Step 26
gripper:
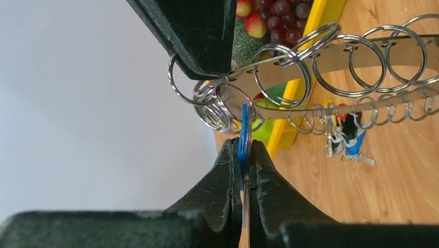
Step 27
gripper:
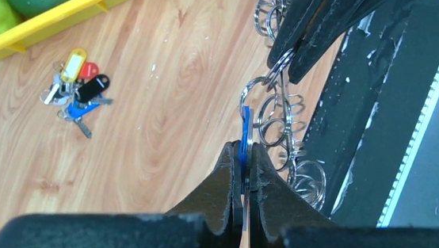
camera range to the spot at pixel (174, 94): 44.5 cm
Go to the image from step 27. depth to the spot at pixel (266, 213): 7.6 cm
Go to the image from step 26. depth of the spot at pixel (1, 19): 71.2 cm
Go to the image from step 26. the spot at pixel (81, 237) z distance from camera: 3.4 cm
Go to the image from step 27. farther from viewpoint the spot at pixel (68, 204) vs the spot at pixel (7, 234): the spot at pixel (68, 204)
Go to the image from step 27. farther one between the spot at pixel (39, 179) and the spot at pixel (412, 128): the spot at pixel (39, 179)
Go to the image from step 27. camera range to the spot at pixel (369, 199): 40.1 cm
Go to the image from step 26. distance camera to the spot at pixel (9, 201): 67.8 cm
